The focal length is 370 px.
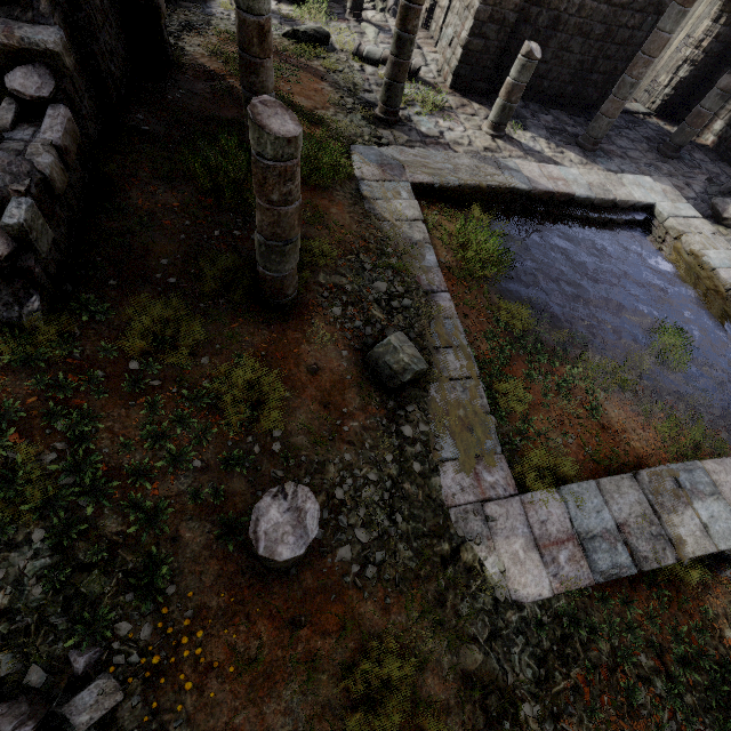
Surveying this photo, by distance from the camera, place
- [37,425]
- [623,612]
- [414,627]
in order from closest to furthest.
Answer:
[37,425] → [414,627] → [623,612]

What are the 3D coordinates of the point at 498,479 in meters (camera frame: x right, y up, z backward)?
(1.92, -1.64, -5.28)

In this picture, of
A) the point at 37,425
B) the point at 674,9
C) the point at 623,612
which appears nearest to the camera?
the point at 37,425

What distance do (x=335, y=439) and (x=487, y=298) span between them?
4.72m

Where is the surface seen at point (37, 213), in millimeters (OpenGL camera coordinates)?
(-3338, 1550, -3715)

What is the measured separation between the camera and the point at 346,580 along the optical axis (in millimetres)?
3979

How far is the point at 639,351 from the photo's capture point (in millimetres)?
7680

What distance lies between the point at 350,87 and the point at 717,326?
11.8 metres

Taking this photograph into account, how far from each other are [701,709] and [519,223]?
9.29 metres

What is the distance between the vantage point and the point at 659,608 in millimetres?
4895

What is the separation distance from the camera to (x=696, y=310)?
907cm

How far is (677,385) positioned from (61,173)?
35.4 feet

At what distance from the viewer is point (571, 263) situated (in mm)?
9086

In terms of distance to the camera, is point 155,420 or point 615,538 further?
point 615,538

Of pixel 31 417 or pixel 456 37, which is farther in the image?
pixel 456 37

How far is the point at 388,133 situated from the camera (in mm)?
10000

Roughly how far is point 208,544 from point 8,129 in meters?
5.19

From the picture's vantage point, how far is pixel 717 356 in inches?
327

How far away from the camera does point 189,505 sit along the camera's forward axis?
3.75 metres

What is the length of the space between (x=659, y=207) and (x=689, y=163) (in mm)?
4847

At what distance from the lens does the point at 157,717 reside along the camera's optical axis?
3.00 meters

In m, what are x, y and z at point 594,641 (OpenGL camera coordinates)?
(2.81, -3.39, -4.49)

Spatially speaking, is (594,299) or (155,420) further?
(594,299)
